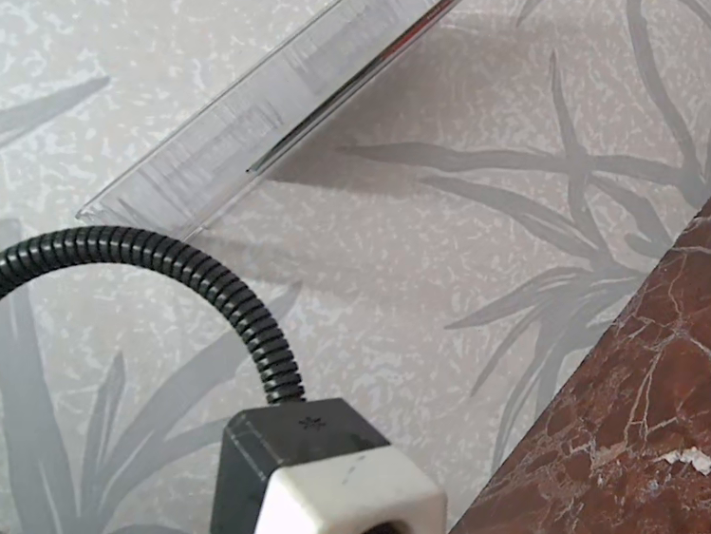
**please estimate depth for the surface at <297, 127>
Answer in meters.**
around 0.540 meters

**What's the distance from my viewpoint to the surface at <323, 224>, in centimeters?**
around 64.9 centimeters

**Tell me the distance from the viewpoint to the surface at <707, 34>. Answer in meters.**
around 0.689 meters

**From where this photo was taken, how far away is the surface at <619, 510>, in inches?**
around 16.6 inches

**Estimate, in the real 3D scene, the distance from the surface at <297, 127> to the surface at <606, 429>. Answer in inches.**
around 13.3 inches

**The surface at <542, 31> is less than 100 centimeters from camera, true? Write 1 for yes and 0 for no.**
1

